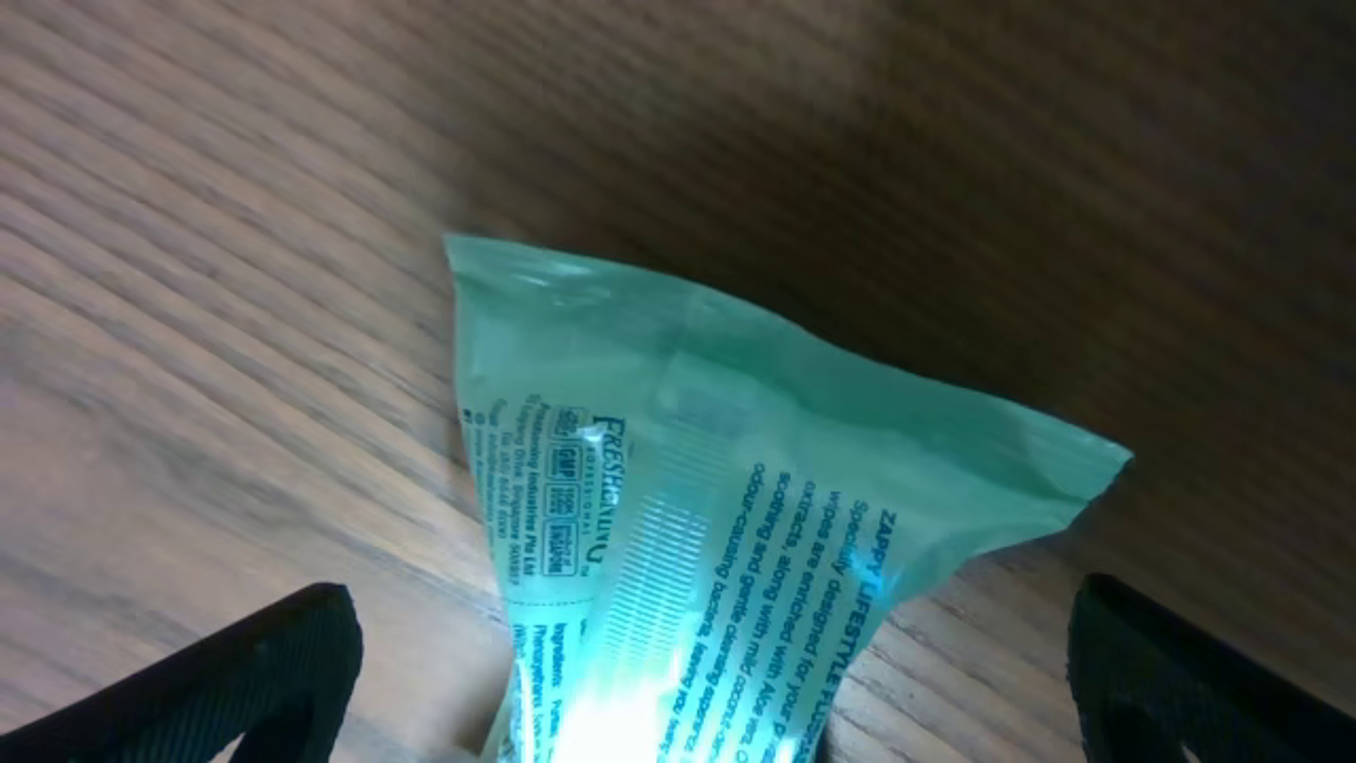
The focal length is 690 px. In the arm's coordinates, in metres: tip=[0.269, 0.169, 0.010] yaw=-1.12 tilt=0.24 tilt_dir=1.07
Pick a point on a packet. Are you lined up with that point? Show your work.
Packet: pixel (831, 475)
Where the gripper would land: (675, 626)
Error right in the image ≈ 0.019 m
Error up in the image ≈ 0.026 m
Image right, in the arm's axes = (cos(yaw), sin(yaw)) = (cos(-1.12), sin(-1.12)) = (0.436, -0.900)
Image up, in the arm's axes = (-sin(yaw), cos(yaw)) = (0.900, 0.436)
Move = error right · image right + error up · image up = 0.019 · (0.436, -0.900) + 0.026 · (0.900, 0.436) = (0.032, -0.006) m
New position = tip + move = (0.269, 0.169) + (0.032, -0.006) = (0.301, 0.163) m
Length of the move = √(0.032² + (-0.006)²) = 0.033 m
Lined up (within 0.02 m)? 0.033 ≥ 0.02, so no
